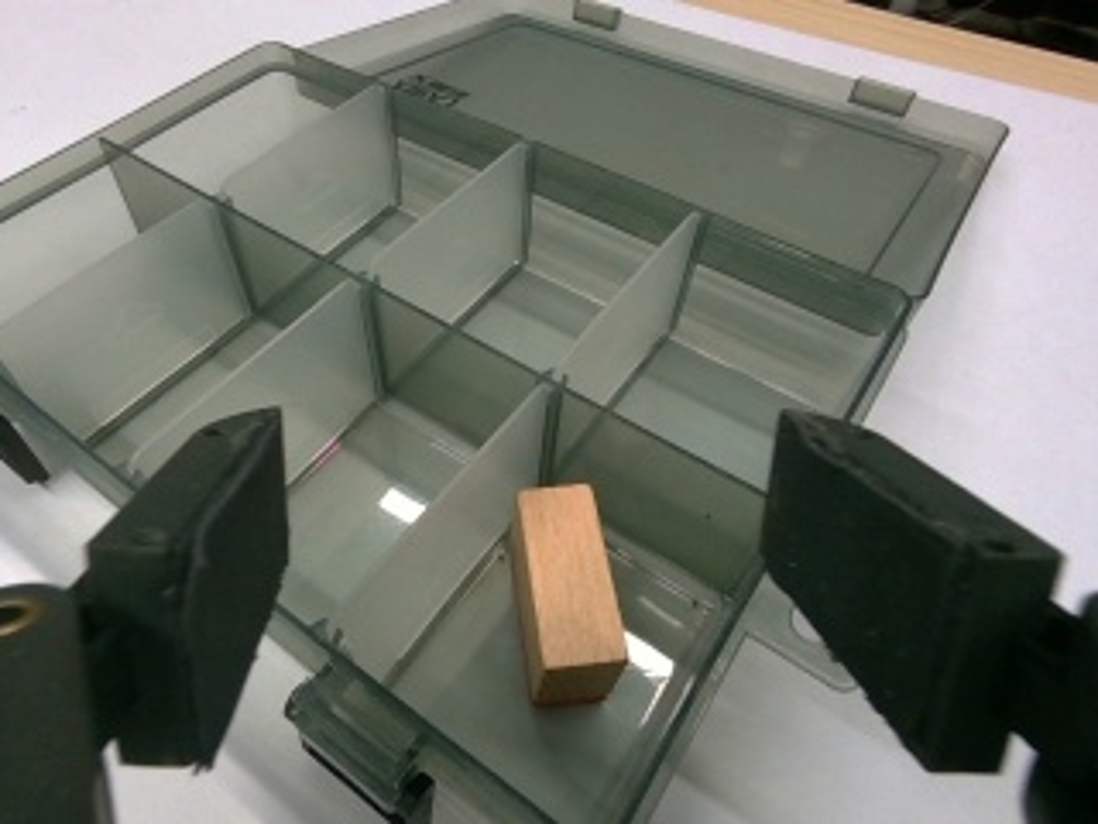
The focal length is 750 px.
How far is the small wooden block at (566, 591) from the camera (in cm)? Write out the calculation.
True size ≈ 4.0 cm
Edge pixels: (552, 489), (583, 703)
Size in pixels = sqrt((583 - 552)^2 + (703 - 489)^2) = 216 px
Distance from the camera = focal length * true size / size in pixels = 750 * 4.0 / 216 = 13.9 cm
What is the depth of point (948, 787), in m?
0.135
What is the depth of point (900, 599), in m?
0.071
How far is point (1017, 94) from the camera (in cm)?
27.7
